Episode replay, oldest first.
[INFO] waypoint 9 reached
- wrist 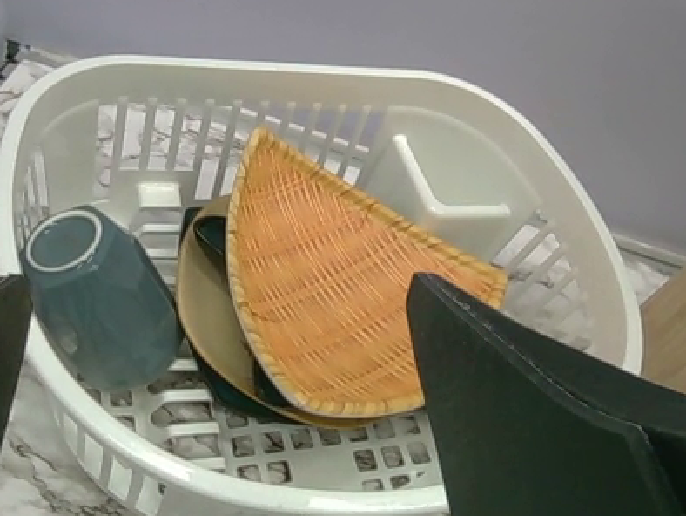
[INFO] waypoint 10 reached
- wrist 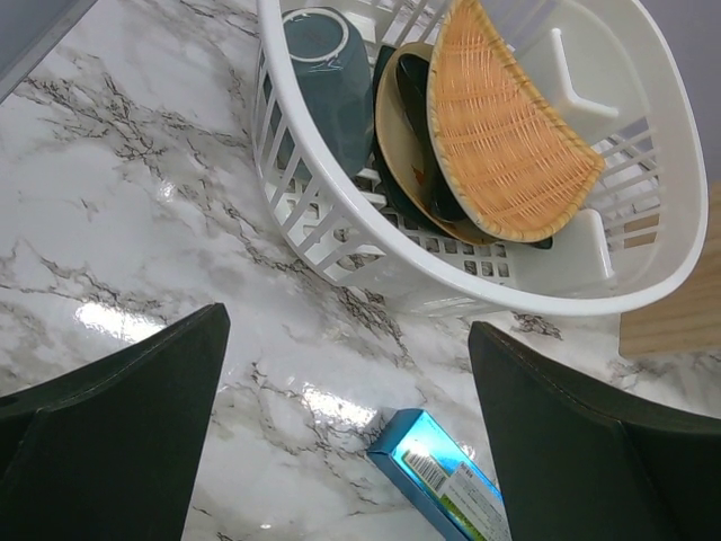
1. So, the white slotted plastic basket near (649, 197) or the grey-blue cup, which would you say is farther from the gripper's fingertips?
the white slotted plastic basket
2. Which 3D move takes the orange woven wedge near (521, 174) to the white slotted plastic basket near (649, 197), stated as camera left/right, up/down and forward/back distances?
right 12.4 centimeters, down 2.3 centimeters, back 0.2 centimeters
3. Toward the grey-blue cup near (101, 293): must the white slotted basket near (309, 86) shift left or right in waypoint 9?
left
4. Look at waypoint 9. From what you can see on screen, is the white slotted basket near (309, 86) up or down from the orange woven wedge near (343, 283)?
up
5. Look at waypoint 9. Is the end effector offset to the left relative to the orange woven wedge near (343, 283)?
yes
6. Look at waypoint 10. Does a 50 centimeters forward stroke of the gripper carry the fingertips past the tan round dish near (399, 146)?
yes
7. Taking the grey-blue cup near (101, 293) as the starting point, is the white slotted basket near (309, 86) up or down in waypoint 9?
up
